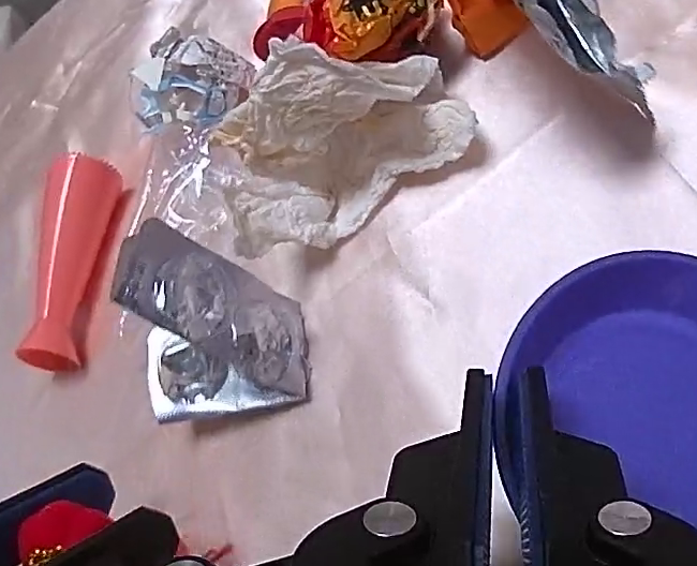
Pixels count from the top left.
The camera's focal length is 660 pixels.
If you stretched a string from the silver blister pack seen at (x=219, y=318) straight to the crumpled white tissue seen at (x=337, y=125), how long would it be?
Approx. 2.5 inches.
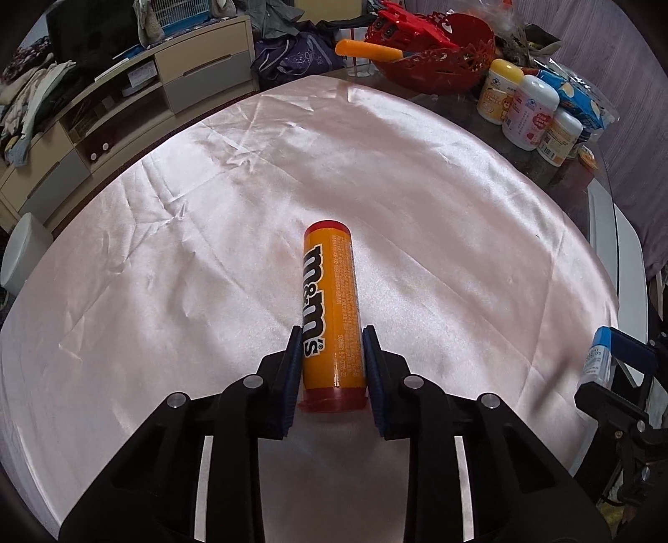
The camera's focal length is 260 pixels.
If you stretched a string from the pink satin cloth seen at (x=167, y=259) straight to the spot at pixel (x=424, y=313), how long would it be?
Approx. 7.1 inches.
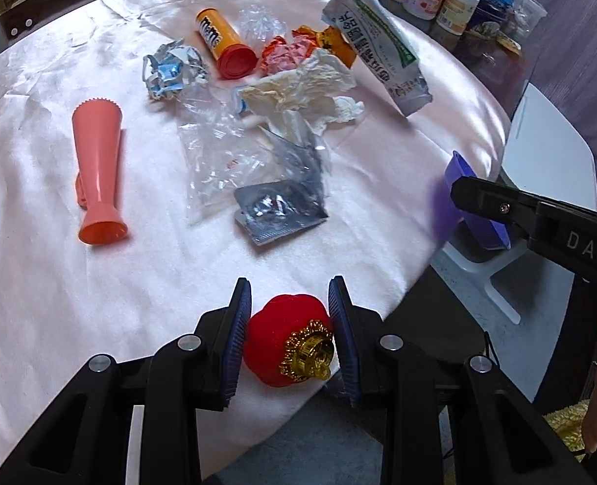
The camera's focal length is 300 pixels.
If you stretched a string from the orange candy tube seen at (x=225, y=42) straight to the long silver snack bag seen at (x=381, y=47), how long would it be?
Approx. 4.7 inches.
